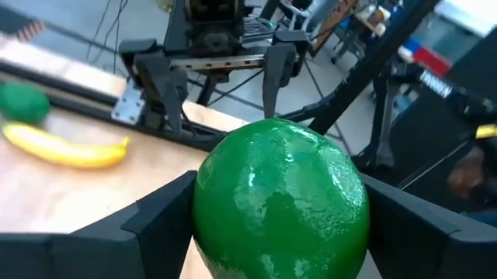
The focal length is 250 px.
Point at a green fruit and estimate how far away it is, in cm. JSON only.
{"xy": [282, 211], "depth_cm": 7.2}
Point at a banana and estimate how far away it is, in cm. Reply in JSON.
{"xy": [40, 143], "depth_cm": 40.7}
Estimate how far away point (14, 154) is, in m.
0.403
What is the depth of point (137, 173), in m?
0.485
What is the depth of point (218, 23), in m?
0.240
